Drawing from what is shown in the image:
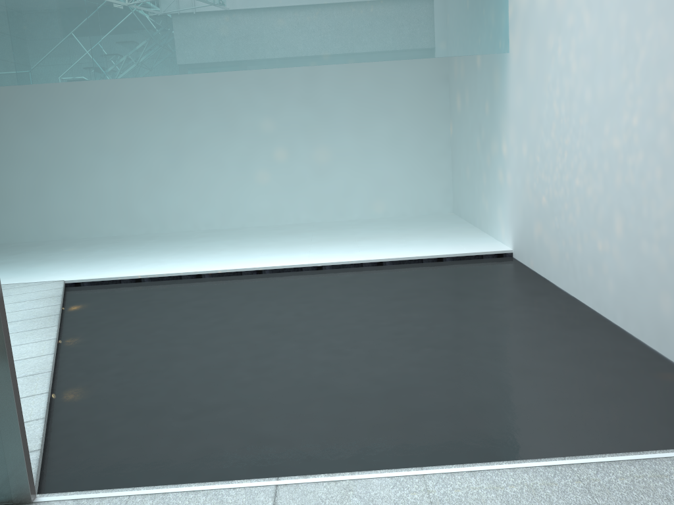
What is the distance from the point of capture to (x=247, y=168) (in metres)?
6.94

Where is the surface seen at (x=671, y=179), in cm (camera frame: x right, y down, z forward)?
(144, -23, 252)

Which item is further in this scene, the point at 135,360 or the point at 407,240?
the point at 407,240

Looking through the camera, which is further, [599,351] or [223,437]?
[599,351]

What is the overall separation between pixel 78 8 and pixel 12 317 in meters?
2.36

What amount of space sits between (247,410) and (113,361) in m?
1.04

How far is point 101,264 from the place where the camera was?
5.38 metres

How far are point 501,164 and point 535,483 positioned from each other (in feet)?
11.9

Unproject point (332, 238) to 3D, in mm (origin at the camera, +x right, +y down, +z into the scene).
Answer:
(-43, 61, 5902)

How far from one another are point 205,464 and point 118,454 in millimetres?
358

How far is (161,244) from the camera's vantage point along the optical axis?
6194 mm

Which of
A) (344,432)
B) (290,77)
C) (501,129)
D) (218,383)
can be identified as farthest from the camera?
(290,77)

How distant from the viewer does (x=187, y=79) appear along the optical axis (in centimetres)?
677

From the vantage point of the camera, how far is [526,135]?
431 cm

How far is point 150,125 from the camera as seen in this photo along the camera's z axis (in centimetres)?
684

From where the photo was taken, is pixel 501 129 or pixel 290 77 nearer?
pixel 501 129

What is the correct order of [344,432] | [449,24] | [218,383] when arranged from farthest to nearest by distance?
[449,24]
[218,383]
[344,432]

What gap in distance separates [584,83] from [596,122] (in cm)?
27

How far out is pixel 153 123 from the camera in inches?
269

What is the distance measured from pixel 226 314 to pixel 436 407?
5.96 ft

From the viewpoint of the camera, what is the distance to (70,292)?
15.2 ft

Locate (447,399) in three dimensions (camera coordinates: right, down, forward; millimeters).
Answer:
(449, 682, 2378)

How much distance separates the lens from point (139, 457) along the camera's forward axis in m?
2.09
